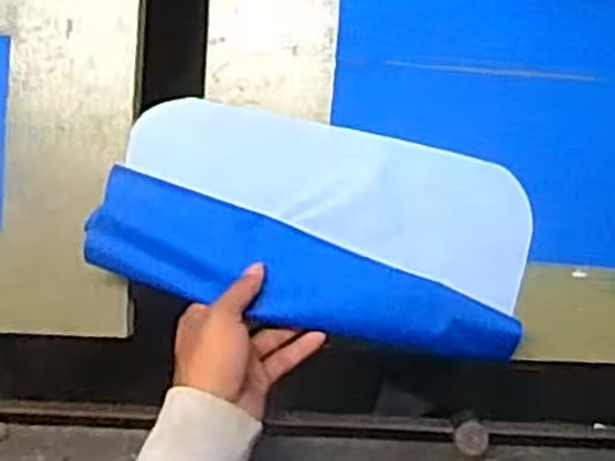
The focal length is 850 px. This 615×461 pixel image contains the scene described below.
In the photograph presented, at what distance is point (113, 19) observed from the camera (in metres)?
0.68

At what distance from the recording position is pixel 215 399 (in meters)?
0.56

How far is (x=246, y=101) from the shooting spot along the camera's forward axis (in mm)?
678

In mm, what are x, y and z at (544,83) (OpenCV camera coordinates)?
(190, -117, 669)

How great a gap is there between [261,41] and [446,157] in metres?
0.17

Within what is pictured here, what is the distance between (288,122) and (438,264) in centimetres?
16.0

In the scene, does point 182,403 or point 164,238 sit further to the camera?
point 164,238

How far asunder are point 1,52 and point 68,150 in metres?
0.09

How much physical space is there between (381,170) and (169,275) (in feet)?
0.58

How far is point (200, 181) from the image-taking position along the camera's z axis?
2.158 ft

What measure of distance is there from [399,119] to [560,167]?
135 mm

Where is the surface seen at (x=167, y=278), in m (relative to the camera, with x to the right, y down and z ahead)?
(-0.098, 0.035, 0.630)

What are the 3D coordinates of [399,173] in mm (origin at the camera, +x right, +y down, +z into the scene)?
(73, -44, 665)

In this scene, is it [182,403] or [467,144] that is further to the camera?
[467,144]

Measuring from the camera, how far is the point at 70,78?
2.228 feet

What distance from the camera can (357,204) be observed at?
66.0 cm

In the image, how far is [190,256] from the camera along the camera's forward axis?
636 mm

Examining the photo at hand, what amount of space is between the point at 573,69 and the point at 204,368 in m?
0.37

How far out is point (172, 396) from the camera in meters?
0.56

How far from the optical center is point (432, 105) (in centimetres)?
68.1
